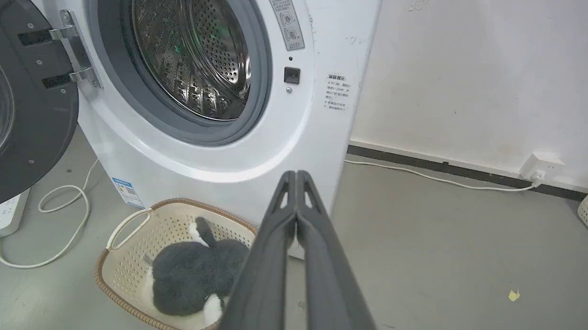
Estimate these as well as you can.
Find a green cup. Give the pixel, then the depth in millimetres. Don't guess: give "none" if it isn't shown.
none
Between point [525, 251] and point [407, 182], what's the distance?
roughly 381 mm
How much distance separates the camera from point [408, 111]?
roughly 813 mm
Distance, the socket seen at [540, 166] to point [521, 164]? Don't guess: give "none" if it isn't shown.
roughly 52 mm
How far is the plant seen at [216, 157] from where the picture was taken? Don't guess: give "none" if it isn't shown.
none
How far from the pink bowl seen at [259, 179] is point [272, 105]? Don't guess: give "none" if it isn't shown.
none
